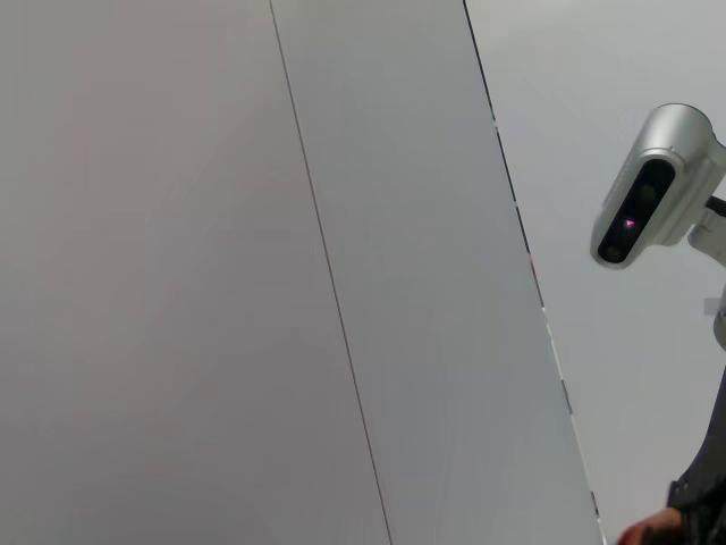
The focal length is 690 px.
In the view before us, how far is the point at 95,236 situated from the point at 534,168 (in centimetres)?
64.6

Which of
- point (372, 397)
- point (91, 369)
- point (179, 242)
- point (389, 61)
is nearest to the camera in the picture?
point (91, 369)

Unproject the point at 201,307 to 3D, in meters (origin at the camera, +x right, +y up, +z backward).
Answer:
(-0.106, -0.022, -0.477)

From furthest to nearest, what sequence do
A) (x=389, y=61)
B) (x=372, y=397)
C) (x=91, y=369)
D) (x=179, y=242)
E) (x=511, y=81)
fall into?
(x=511, y=81)
(x=389, y=61)
(x=372, y=397)
(x=179, y=242)
(x=91, y=369)

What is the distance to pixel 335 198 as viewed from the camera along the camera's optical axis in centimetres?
62.6

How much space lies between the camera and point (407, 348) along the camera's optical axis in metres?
0.660

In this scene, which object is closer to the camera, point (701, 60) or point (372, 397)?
point (372, 397)

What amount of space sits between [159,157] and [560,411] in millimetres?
630

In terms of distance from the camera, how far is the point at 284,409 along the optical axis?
1.688 feet

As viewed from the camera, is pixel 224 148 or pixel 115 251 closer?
pixel 115 251

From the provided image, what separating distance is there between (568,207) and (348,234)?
0.395 meters

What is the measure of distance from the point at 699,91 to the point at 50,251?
0.727 meters

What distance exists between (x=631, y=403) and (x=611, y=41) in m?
0.449

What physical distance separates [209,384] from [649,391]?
0.608 metres

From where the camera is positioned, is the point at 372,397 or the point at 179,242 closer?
the point at 179,242

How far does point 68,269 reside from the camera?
1.339 ft

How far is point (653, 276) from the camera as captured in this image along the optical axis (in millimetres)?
848

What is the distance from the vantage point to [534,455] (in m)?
0.809

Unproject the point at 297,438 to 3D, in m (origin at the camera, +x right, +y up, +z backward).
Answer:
(-0.043, -0.122, -0.518)

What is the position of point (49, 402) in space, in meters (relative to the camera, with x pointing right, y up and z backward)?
(-0.167, -0.069, -0.381)

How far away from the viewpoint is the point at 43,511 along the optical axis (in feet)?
1.195

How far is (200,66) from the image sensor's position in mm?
534

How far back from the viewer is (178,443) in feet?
1.435
